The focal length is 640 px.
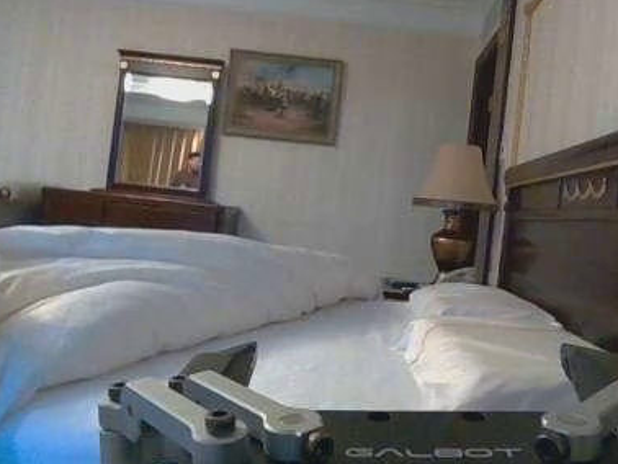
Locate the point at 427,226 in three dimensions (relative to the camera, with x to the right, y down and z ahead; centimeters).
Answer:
(82.4, -4.0, 437.6)

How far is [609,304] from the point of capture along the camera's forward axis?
1.48m

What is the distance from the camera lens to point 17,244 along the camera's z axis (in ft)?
4.28

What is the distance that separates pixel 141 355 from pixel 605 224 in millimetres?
1135

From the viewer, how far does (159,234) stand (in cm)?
156.7

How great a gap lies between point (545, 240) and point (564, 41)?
0.75m

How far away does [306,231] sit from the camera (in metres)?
4.46

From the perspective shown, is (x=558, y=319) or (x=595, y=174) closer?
(x=595, y=174)

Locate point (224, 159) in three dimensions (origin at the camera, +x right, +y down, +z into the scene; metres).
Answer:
(-0.569, -0.506, 4.501)

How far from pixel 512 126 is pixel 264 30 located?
216.2 centimetres

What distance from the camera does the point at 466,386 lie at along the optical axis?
1021mm

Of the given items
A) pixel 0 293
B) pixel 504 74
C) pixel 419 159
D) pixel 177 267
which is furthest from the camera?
pixel 419 159

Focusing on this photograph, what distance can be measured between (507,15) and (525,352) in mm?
2567

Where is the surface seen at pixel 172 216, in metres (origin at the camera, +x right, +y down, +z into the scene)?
(-0.826, -0.099, 4.051)

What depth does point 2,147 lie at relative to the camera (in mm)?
4626

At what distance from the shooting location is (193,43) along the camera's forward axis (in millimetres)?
4503

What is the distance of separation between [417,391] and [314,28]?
3.62 m

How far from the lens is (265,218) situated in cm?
448.3

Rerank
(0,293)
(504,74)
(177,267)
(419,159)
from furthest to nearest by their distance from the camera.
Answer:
(419,159), (504,74), (177,267), (0,293)

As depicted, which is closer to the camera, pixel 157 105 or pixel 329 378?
pixel 329 378

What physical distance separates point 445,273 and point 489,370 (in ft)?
6.24

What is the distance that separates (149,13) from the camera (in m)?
4.53

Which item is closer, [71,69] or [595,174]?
[595,174]
